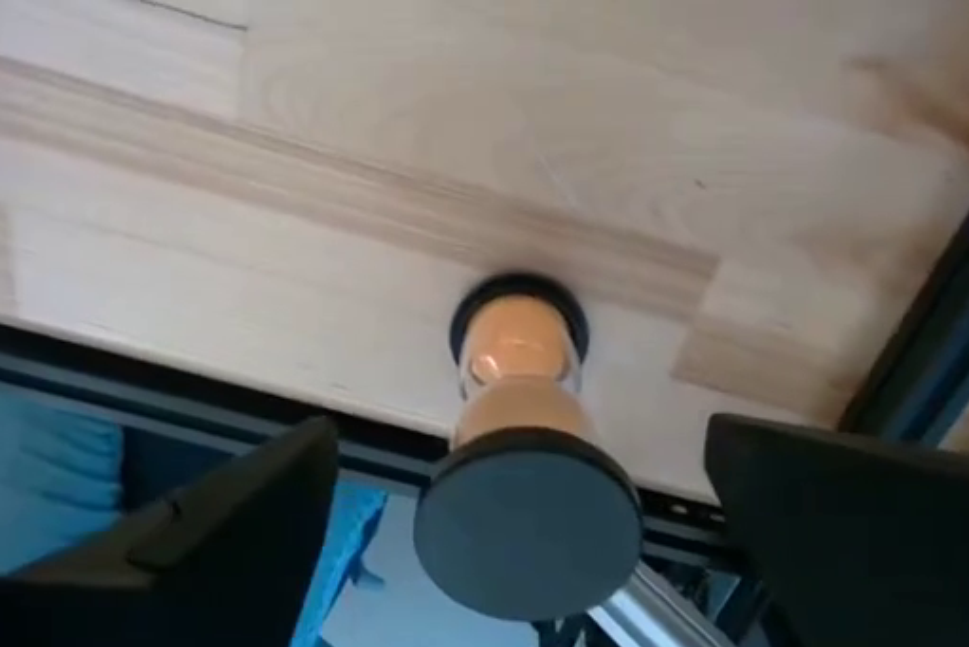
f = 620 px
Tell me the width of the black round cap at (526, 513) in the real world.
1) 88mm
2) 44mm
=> 2)
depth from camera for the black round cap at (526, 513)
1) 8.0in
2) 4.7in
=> 2)
